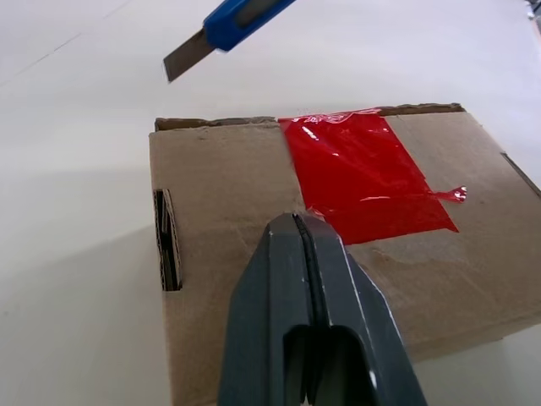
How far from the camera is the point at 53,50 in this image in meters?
0.231

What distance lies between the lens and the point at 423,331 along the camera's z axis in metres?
0.087

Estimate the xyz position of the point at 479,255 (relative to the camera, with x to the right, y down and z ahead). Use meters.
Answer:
(0.066, 0.016, 0.103)

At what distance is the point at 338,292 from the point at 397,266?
4.4 cm

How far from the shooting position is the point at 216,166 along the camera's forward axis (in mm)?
117

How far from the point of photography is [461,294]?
95 mm

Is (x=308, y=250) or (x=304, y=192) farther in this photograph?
(x=304, y=192)

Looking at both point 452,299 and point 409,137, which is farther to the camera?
point 409,137

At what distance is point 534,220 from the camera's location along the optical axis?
115 mm

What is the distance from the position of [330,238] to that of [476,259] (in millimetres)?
57

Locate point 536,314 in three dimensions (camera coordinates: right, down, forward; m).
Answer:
(0.075, 0.031, 0.093)

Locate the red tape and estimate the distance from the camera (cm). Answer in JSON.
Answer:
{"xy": [363, 178], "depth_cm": 11.9}

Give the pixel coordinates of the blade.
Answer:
(182, 60)

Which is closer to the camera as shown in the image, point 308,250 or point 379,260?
point 308,250

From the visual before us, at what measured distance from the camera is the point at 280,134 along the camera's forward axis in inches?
4.99

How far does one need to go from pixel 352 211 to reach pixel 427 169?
3.8cm

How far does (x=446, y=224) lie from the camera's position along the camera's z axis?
4.31 inches

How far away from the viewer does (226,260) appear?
0.097 metres

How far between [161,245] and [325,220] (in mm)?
51
